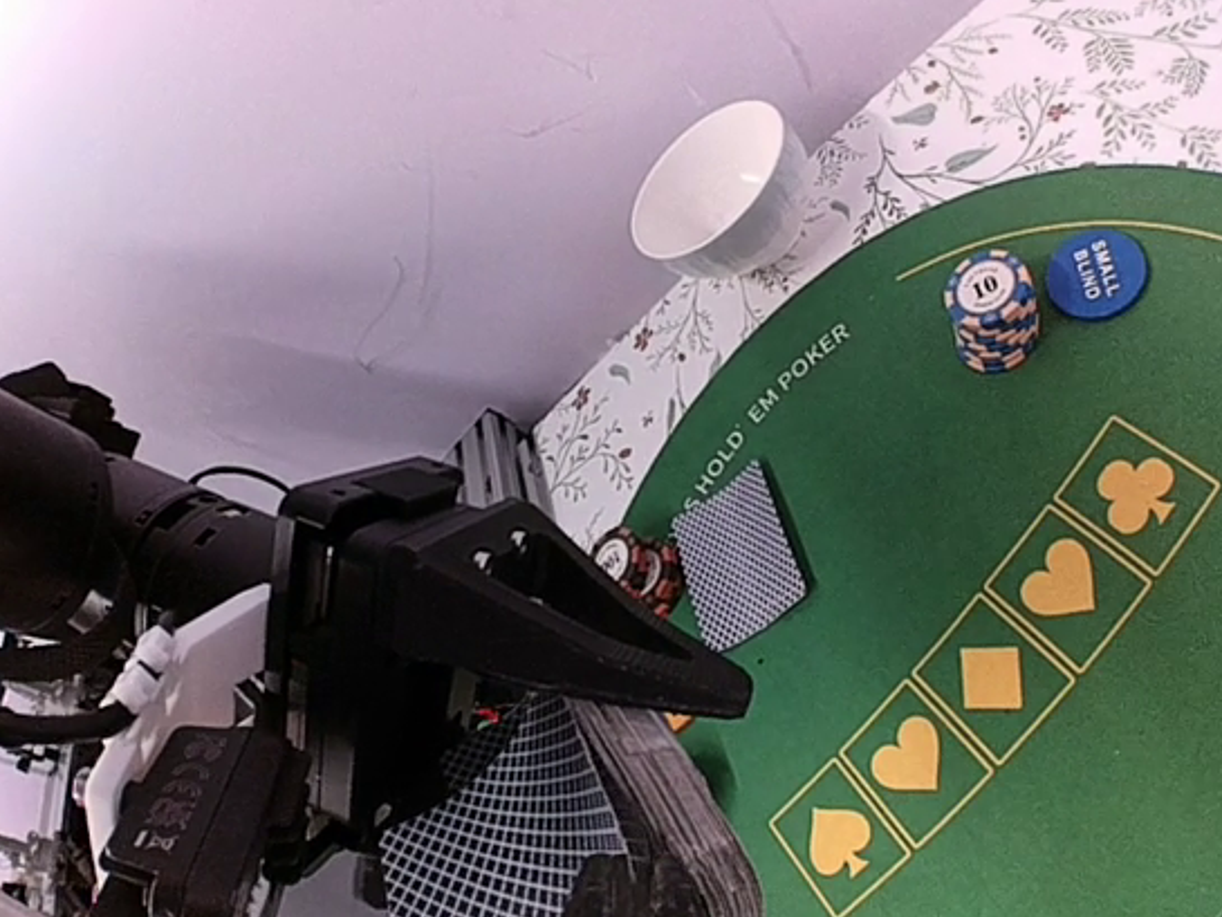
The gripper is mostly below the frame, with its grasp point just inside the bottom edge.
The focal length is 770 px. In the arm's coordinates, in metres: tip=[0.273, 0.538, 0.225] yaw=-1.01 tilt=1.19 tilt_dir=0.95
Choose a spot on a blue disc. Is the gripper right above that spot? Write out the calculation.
Blue disc: pixel (1099, 270)
Spot straight below the gripper: (757, 886)
Gap right in the picture: about 0.099 m
Gap up in the picture: about 0.224 m
Picture right, in the arm's axes = (cos(yaw), sin(yaw)) = (cos(-1.01), sin(-1.01)) = (0.532, -0.847)
Picture up, in the arm's axes = (-sin(yaw), cos(yaw)) = (0.847, 0.532)
Move = gap right * picture right + gap up * picture up = 0.099 * (0.532, -0.847) + 0.224 * (0.847, 0.532) = (0.242, 0.035) m
New position = tip + move = (0.273, 0.538) + (0.242, 0.035) = (0.515, 0.573) m
Distance to move = sqrt(0.242^2 + 0.035^2) = 0.245 m
Lined up (within 0.02 m)? 0.245 >= 0.02, so no
